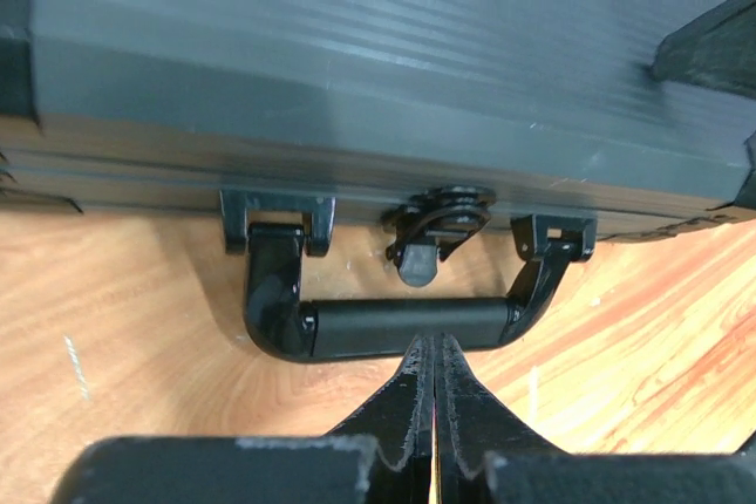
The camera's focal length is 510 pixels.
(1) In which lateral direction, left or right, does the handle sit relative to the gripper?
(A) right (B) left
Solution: B
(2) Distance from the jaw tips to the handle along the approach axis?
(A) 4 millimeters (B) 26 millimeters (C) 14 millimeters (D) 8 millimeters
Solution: B
